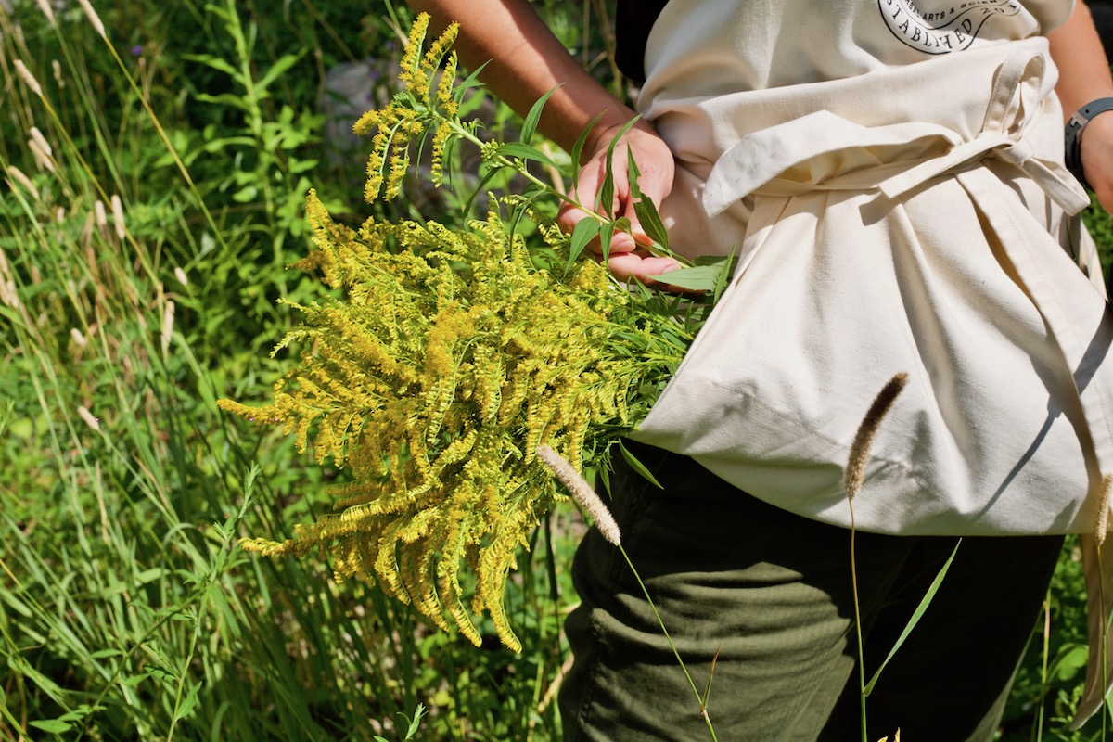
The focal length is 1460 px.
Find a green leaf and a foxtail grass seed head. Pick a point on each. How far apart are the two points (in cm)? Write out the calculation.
Green leaf: pixel (914, 618), depth ~ 87.4 cm
Foxtail grass seed head: pixel (869, 434), depth ~ 82.2 cm
Gap across the image ~ 11.8 cm
Depth gap = 87.4 - 82.2 = 5.2 cm
Total distance = sqrt(gap across the image**2 + depth gap**2) = sqrt(11.8**2 + 5.2**2) = 12.9 cm
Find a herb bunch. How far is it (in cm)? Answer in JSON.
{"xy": [455, 372], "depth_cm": 88.2}
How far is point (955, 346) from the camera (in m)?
0.91
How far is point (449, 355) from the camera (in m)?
0.87
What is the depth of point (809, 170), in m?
0.94
